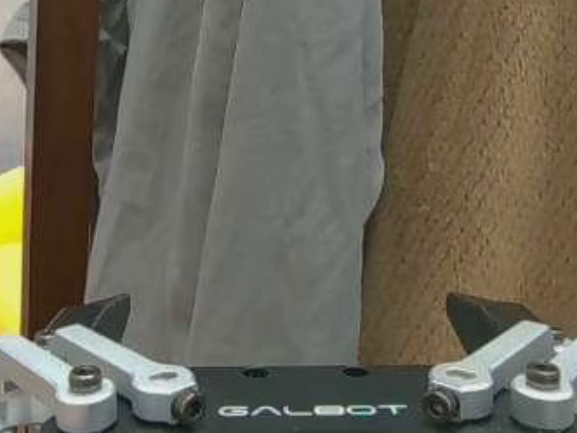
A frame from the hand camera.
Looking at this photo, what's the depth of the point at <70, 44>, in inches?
14.9 in
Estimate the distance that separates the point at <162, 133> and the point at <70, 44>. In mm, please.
131 mm
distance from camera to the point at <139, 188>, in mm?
301 mm
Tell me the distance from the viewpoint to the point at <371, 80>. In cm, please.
20.4 cm
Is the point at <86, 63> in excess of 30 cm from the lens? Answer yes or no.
yes
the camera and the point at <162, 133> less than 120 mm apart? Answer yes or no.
no
